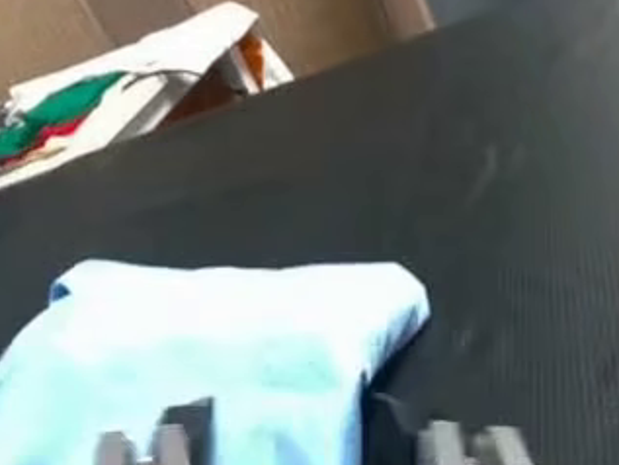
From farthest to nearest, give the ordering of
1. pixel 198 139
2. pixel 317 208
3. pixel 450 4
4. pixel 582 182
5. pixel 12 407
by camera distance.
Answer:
1. pixel 450 4
2. pixel 198 139
3. pixel 317 208
4. pixel 582 182
5. pixel 12 407

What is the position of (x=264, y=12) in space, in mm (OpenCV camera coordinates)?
(-134, -635, 1885)

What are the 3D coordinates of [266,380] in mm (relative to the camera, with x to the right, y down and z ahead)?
(-17, 57, 246)

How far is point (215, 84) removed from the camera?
127.4cm

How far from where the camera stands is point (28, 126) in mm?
889

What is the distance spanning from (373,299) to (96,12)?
2.194 m

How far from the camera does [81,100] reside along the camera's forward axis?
950 millimetres

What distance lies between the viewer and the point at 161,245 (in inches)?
18.93

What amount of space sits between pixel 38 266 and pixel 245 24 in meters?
0.775

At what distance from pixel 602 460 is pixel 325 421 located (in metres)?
0.091

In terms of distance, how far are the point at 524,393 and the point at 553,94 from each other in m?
0.223

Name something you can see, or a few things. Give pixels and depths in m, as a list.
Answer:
- shirt (163, 381): 0.258 m

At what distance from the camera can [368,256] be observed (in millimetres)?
350

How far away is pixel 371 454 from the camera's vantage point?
0.244 metres

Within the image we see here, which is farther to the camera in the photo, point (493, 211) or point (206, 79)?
point (206, 79)

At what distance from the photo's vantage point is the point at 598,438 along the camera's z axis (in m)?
0.209

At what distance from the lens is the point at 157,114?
100.1cm

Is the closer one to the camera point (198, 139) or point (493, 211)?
point (493, 211)
